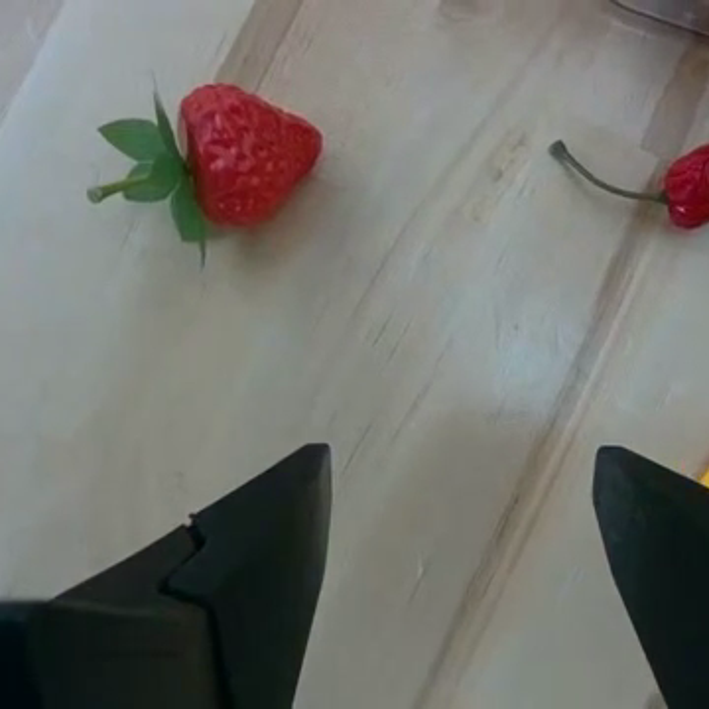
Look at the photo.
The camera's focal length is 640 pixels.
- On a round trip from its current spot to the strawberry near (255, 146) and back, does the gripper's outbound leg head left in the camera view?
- Yes.
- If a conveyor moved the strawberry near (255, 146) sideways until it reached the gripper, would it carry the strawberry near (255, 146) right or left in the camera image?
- Right.
